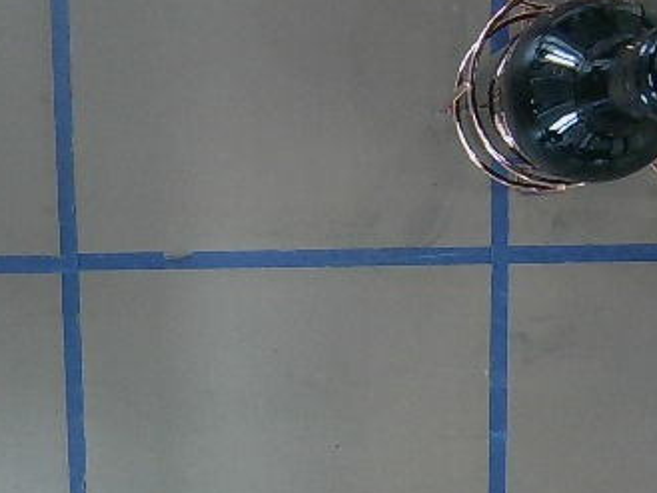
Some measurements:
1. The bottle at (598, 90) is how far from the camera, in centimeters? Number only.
33.5
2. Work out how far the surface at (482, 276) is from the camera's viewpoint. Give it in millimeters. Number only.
528
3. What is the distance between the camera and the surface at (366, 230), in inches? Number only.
20.8
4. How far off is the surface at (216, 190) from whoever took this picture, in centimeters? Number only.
53.1
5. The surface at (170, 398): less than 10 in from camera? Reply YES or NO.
NO
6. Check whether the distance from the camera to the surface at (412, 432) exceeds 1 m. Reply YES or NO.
NO
